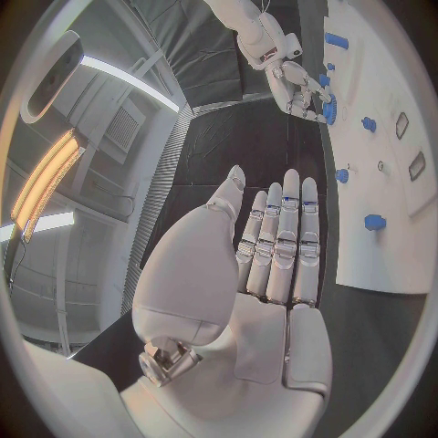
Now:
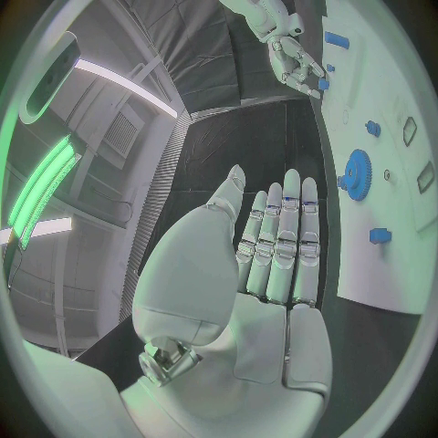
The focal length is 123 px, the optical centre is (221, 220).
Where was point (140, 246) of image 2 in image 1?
[141, 240]
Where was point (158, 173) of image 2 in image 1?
[159, 168]
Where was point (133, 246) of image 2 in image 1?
[135, 240]
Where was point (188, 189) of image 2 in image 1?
[190, 183]
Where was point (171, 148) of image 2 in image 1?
[172, 142]
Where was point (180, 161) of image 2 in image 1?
[182, 156]
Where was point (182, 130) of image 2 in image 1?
[184, 124]
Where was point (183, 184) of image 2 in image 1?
[185, 178]
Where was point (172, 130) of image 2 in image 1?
[174, 124]
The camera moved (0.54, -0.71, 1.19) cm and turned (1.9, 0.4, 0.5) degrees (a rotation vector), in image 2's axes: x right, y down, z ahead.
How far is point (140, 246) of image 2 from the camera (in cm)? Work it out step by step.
Match in image 1: (141, 240)
Lens distortion: too large to triangulate
Depth ≈ 130.9 cm
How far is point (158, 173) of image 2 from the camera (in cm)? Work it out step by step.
Match in image 1: (159, 168)
Lens distortion: too large to triangulate
Depth ≈ 149.5 cm
